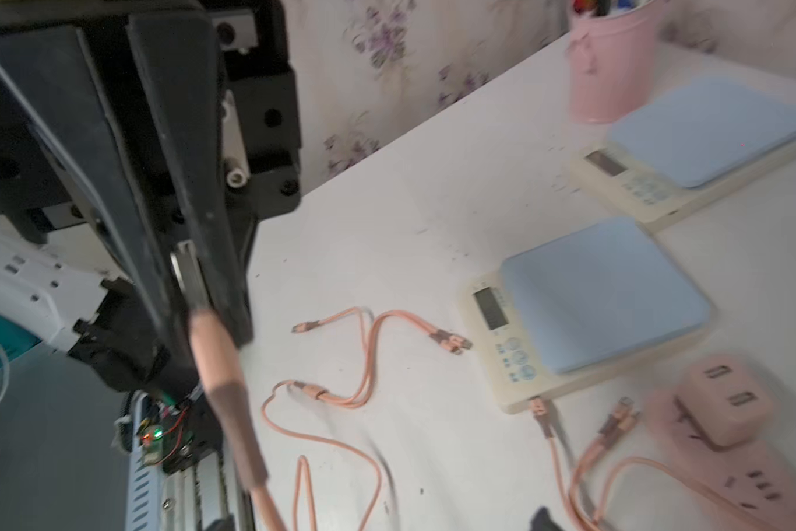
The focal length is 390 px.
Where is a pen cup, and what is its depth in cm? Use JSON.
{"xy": [613, 44], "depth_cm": 42.8}
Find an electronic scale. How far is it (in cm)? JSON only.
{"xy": [714, 135], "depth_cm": 38.4}
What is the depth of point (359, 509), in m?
0.339
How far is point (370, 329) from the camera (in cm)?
44.4
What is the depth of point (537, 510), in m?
0.292
